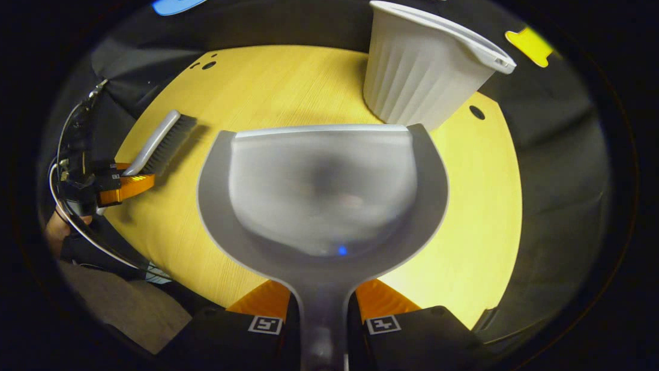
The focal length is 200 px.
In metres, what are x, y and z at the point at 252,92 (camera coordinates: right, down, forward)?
(-0.169, -0.235, 0.356)

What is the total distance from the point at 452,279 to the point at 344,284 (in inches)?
9.47

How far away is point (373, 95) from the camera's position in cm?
28.1

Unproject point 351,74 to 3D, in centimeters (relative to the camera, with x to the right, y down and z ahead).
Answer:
(5.4, -29.1, 37.5)

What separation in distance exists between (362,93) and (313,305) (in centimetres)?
40.2

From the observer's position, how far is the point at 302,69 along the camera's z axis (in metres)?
0.388

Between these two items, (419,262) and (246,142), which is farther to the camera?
(419,262)

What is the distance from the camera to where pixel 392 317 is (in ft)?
0.213

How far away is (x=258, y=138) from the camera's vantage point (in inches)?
6.69

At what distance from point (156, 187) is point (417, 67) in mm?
495

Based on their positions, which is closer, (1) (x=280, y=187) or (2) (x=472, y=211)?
(1) (x=280, y=187)

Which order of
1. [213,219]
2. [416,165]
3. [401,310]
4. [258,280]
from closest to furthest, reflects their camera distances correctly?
[401,310], [213,219], [416,165], [258,280]

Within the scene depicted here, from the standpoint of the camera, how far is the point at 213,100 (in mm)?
354

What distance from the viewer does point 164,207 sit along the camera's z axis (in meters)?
0.261

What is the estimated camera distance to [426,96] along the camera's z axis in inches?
7.95

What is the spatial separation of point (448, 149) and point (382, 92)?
0.173 m

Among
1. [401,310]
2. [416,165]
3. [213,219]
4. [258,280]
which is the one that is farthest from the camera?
[258,280]

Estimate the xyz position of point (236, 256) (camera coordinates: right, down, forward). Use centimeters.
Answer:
(-6.0, 5.2, 10.6)

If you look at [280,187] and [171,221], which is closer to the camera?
[280,187]

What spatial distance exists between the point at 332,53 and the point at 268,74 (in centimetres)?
20.1

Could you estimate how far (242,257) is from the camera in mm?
110

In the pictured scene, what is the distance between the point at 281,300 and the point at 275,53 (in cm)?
65.0

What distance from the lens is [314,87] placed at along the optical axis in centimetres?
35.7
